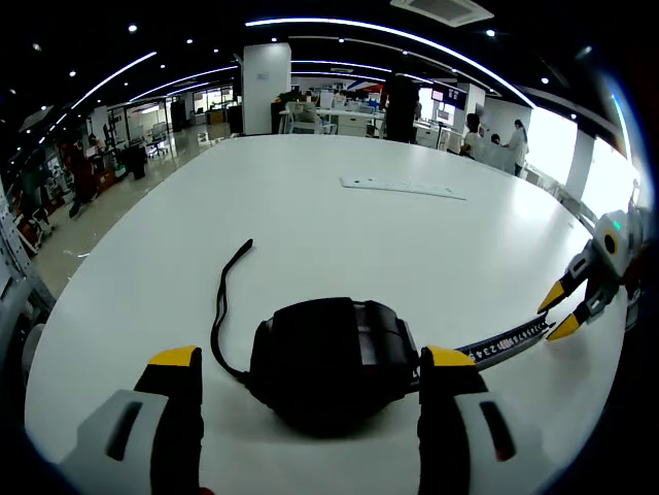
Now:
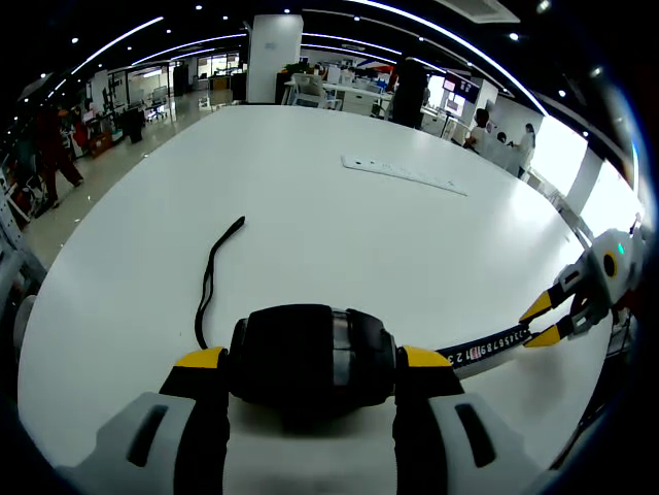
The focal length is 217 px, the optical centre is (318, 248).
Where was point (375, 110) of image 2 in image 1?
[370, 131]
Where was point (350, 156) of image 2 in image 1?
[349, 176]
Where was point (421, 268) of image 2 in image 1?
[429, 272]
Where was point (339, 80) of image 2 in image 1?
[332, 105]
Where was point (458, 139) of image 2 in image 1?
[454, 148]
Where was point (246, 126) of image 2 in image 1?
[247, 156]
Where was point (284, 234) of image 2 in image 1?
[293, 253]
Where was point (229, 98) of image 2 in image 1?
[226, 131]
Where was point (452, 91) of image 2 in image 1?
[441, 100]
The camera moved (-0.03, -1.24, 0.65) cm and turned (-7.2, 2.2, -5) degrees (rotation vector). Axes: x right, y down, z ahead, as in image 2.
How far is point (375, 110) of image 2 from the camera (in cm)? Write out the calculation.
Same point in image 1: (370, 131)
Lens distortion: too large to triangulate
Depth ≈ 255.8 cm
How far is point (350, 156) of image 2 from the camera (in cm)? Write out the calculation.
Same point in image 1: (349, 176)
Lens distortion: too large to triangulate
Depth ≈ 40.5 cm
